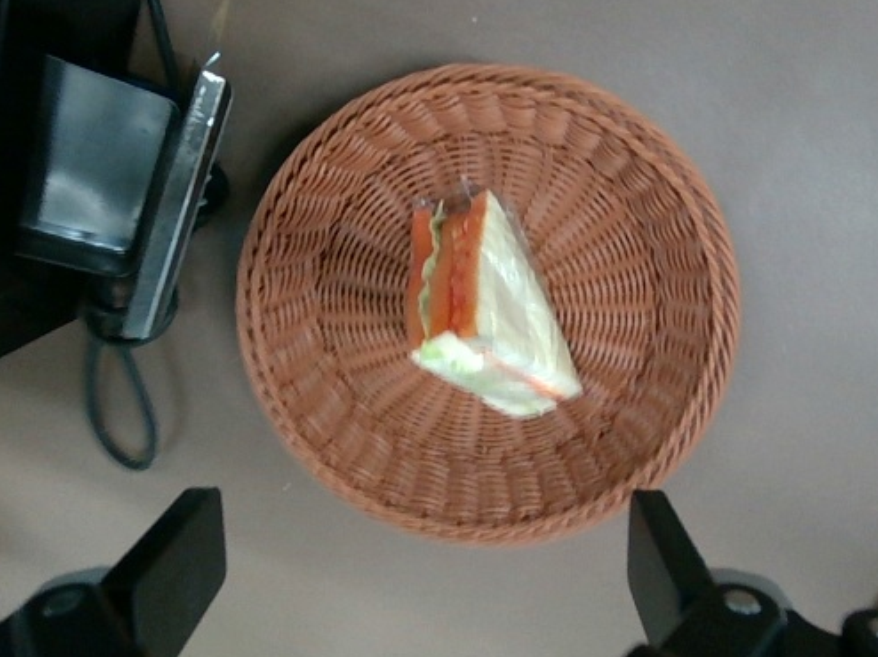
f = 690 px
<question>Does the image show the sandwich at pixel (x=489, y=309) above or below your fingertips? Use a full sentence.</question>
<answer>In the image, the sandwich at pixel (x=489, y=309) is above the fingertips.</answer>
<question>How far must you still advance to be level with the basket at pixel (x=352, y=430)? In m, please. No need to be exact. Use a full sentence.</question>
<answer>To be level with the basket at pixel (x=352, y=430), the gripper must still advance 0.28 metres.</answer>
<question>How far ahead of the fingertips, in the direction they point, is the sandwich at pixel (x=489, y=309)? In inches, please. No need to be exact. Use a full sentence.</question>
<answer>Only counting the approach direction, the sandwich at pixel (x=489, y=309) is forward of the fingertip plane by 7 inches.</answer>
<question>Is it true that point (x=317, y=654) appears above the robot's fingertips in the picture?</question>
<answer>No.</answer>
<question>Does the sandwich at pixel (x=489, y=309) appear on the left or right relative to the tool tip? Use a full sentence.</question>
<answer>To center on the sandwich at pixel (x=489, y=309), the arm must translate right.</answer>
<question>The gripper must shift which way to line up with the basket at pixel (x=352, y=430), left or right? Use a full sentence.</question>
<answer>For alignment with the basket at pixel (x=352, y=430), the direction of travel is left.</answer>
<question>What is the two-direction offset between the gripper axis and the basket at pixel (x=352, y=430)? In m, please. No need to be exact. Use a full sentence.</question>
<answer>The gripper should go 0.07 metres to the left and 0.09 metres down.</answer>
